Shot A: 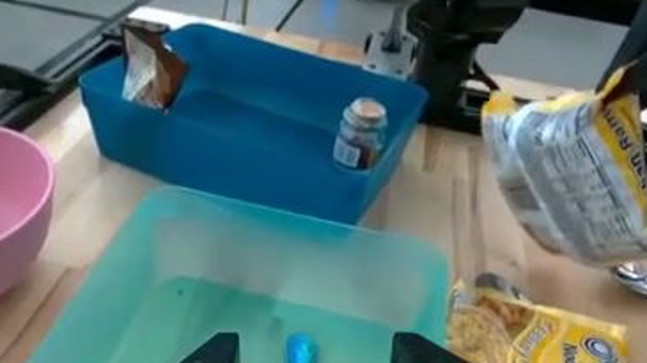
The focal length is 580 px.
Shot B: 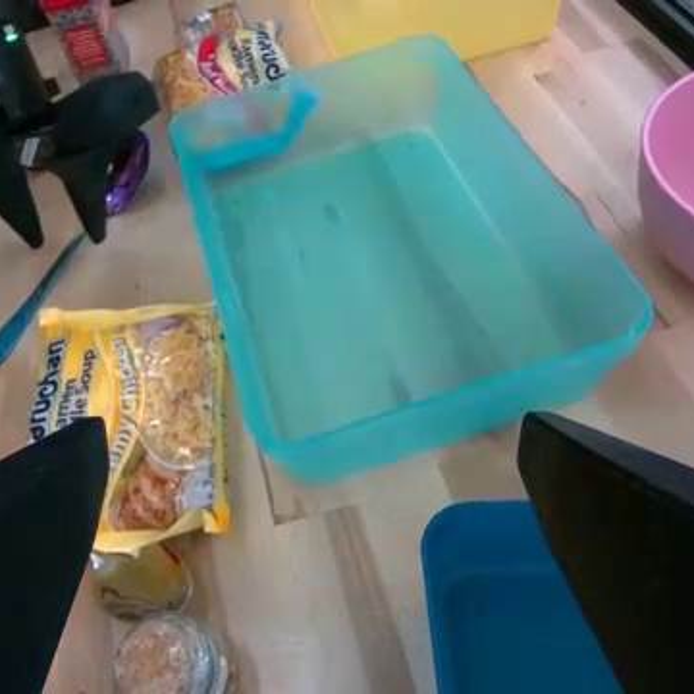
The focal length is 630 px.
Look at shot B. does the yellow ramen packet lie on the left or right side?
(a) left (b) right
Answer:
(a) left
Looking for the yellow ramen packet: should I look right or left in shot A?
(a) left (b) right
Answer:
(b) right
